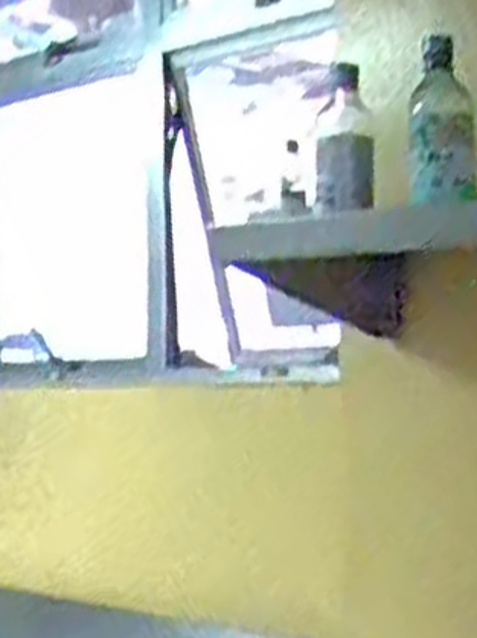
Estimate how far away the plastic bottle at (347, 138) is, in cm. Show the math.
Edges: (345, 61), (343, 210)
Real size ~ 16.5 cm
Size in the image = sqrt((345 - 343)**2 + (210 - 61)**2) = 149 px
Focal length ~ 1190 px
Distance = focal length * real size / size in the image = 1190 * 16.5 / 149 = 131.8 cm
